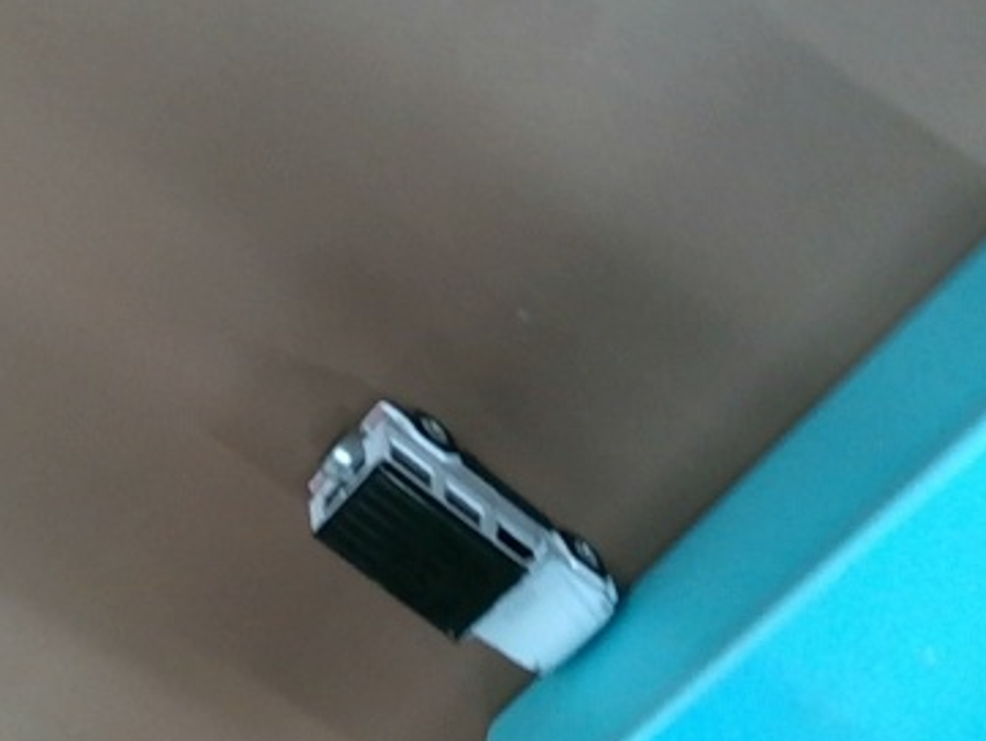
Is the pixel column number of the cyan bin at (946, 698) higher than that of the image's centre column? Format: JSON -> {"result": "yes"}
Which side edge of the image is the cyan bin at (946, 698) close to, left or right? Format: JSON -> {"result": "right"}
